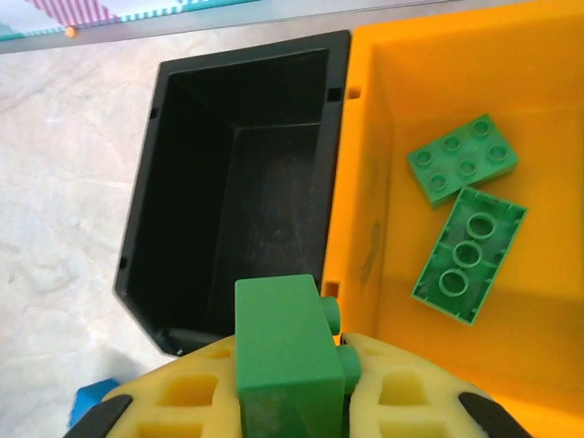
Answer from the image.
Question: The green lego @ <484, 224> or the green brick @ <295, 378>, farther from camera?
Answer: the green lego

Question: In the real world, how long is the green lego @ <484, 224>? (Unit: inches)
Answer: 2.4 inches

